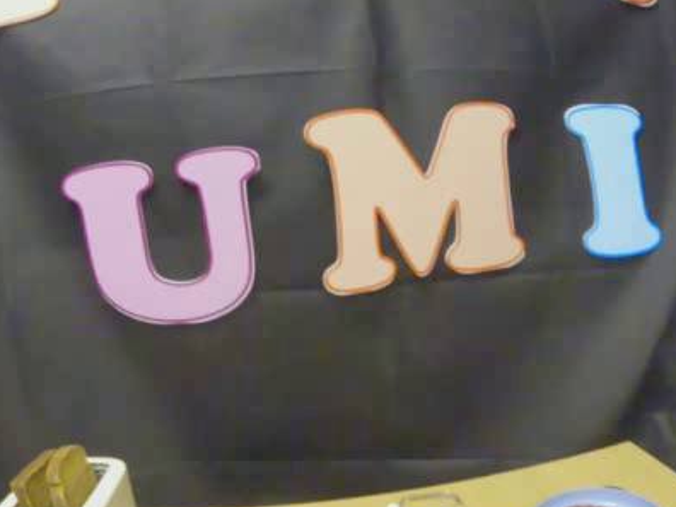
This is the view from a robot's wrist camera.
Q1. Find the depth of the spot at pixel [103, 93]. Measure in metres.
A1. 0.767 metres.

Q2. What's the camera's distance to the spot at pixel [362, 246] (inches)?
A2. 32.4 inches.

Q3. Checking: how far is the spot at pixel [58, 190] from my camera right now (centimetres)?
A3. 76.2 centimetres.

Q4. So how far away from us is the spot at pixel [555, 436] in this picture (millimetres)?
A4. 886 millimetres.

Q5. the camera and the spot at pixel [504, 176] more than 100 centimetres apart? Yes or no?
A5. No.

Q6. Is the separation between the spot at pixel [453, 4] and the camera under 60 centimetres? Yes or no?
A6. No.

